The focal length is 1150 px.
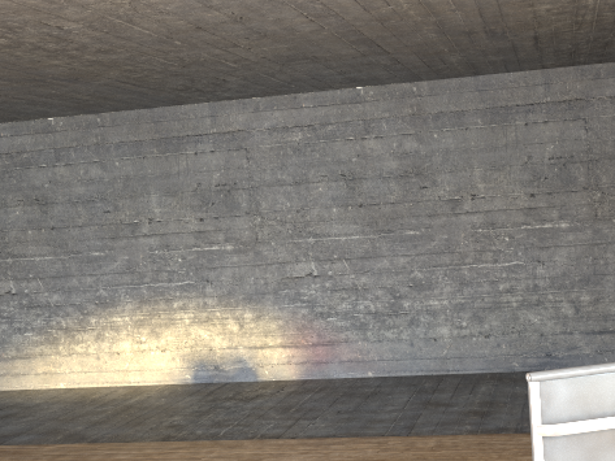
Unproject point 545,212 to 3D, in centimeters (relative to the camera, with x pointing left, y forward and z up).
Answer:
(-204, 995, 16)

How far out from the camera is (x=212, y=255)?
34.8ft

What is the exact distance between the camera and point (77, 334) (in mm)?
10924

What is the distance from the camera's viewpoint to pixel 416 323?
33.6 ft

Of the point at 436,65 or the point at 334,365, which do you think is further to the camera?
the point at 334,365

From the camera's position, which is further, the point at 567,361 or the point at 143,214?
the point at 143,214

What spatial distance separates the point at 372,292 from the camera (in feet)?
33.8

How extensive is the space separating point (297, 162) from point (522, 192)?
201cm

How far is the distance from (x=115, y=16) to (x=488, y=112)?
499 cm

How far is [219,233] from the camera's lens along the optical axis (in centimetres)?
1059

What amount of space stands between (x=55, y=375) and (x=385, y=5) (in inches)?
246

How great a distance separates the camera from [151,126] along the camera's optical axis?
35.1 ft

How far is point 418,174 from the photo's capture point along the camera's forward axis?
1017 cm

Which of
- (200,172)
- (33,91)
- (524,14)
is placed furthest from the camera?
(200,172)

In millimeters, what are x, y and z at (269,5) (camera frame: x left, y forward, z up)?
(192, 5777, 1135)

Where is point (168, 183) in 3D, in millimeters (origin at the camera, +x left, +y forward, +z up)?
(1301, 10670, 438)

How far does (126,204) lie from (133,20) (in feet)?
16.5

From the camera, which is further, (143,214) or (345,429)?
(143,214)

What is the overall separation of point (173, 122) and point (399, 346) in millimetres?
2925

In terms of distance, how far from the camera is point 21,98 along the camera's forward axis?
9005 millimetres

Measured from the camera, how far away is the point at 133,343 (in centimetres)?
1081

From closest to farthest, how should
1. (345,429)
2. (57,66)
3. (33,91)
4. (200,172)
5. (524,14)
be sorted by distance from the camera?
(524,14) → (57,66) → (345,429) → (33,91) → (200,172)

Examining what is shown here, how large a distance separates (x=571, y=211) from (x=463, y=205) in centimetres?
92
